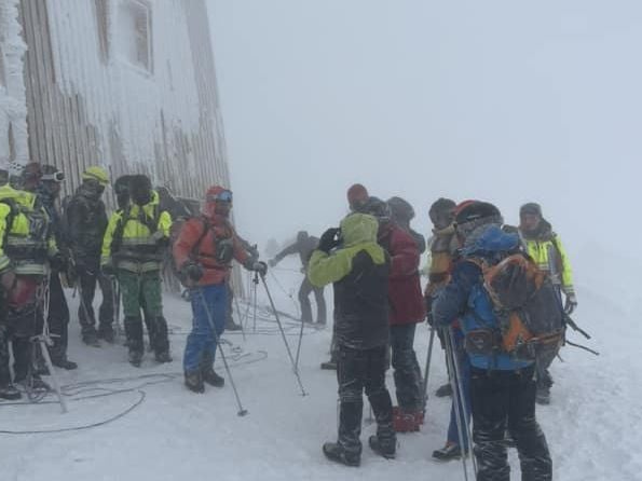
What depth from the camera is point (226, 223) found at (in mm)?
5969

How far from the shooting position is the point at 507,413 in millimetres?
3537

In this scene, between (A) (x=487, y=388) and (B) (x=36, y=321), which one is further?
(B) (x=36, y=321)

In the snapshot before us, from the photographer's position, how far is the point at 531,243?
21.2 feet

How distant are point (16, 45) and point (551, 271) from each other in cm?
735

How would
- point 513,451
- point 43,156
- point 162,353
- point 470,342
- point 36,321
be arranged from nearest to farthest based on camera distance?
point 470,342
point 513,451
point 36,321
point 162,353
point 43,156

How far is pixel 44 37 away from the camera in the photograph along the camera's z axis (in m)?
8.63

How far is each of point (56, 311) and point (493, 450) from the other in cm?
470

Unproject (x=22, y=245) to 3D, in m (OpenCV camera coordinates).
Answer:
(-2.70, 0.04, 5.37)

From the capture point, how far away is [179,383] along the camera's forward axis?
19.2ft

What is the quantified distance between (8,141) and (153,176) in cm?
339

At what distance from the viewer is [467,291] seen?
350cm

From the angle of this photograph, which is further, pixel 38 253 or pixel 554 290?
pixel 38 253

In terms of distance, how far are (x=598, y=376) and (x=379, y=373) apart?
155 inches

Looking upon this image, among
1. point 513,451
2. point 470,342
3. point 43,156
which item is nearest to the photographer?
point 470,342

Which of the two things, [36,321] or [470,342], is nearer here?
[470,342]

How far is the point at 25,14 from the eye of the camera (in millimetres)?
8329

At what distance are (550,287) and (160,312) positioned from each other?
431cm

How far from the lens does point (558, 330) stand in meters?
3.38

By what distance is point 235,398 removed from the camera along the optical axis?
556cm

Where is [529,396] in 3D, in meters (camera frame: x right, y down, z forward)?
(1.21, 0.91, 3.52)

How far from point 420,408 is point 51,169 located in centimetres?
451

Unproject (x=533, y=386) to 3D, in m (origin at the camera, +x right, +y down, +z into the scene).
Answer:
(1.25, 0.86, 3.55)
